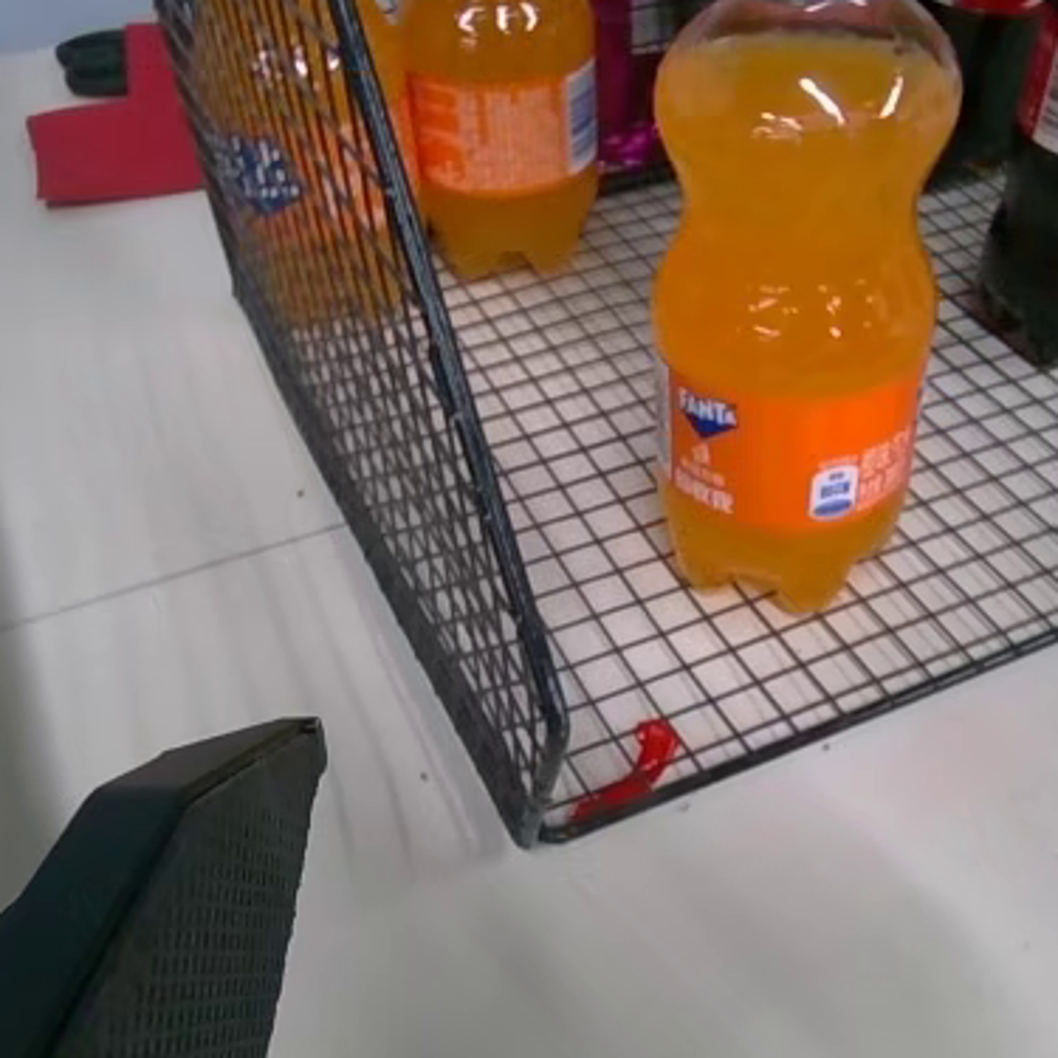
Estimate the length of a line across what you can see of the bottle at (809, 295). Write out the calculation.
Actual span: about 5.8 cm
Endpoints: (653, 293), (935, 297)
Span in pixels = sqrt((935 - 653)^2 + (297 - 293)^2) = 282 px
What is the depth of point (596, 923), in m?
0.227
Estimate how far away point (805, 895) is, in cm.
23.1
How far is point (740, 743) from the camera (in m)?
0.258
